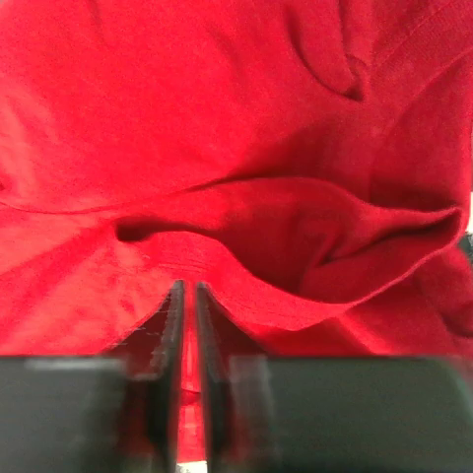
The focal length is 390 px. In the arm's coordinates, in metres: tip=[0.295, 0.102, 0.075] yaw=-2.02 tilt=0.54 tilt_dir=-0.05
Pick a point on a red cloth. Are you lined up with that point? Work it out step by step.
Red cloth: pixel (271, 152)
Where the gripper would land: (213, 241)
Offset right in the image: about 0.026 m
Offset up in the image: about 0.045 m
Image right, in the arm's axes = (cos(yaw), sin(yaw)) = (cos(-2.02), sin(-2.02)) = (-0.434, -0.901)
Image up, in the arm's axes = (-sin(yaw), cos(yaw)) = (0.901, -0.434)
Move = offset right * image right + offset up * image up = 0.026 * (-0.434, -0.901) + 0.045 * (0.901, -0.434) = (0.029, -0.043) m
Target = tip + move = (0.295, 0.102) + (0.029, -0.043) = (0.324, 0.059) m
Distance to move = sqrt(0.029^2 + (-0.043)^2) = 0.052 m
Lined up (within 0.02 m)? 0.052 >= 0.02, so no
